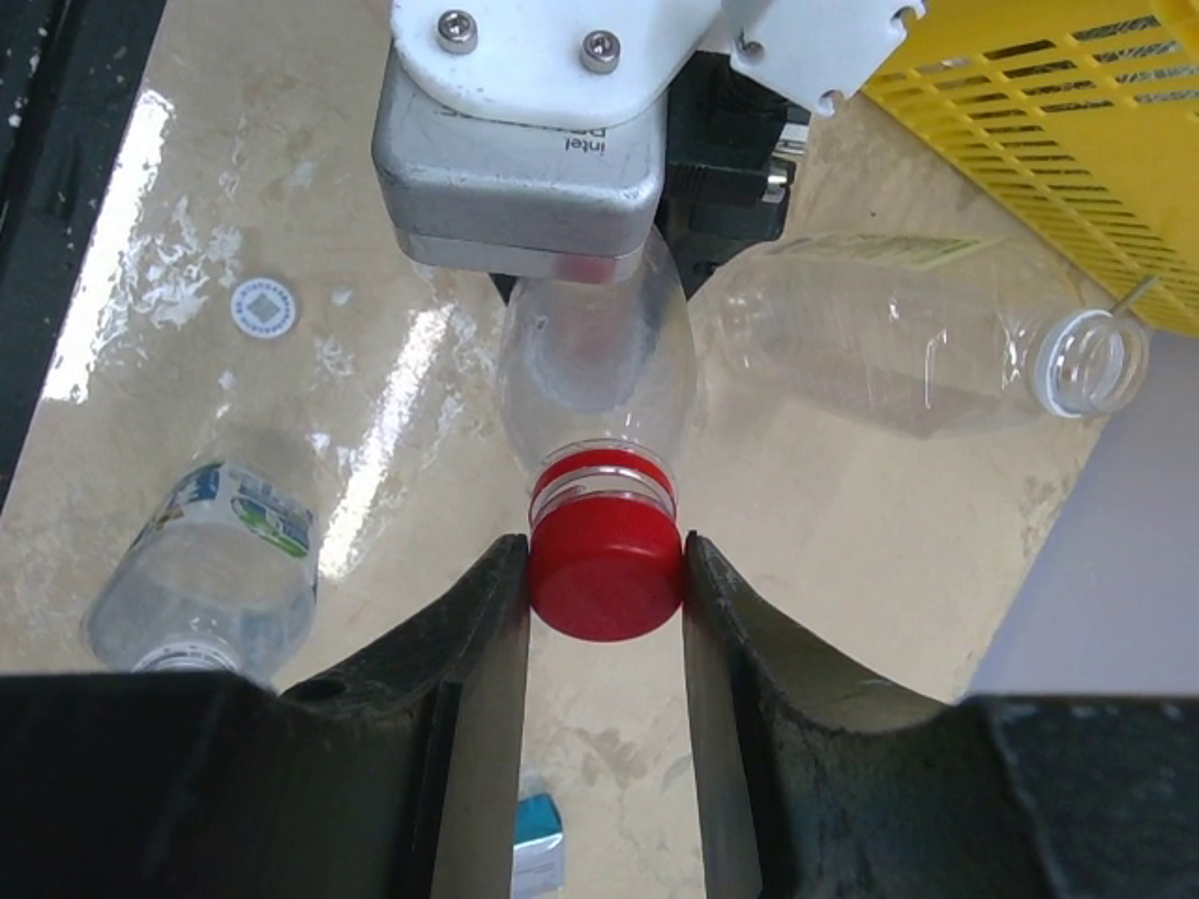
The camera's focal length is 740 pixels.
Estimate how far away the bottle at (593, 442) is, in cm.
17.2
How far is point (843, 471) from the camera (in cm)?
52.8
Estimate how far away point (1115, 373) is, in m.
0.270
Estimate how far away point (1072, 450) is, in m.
0.612
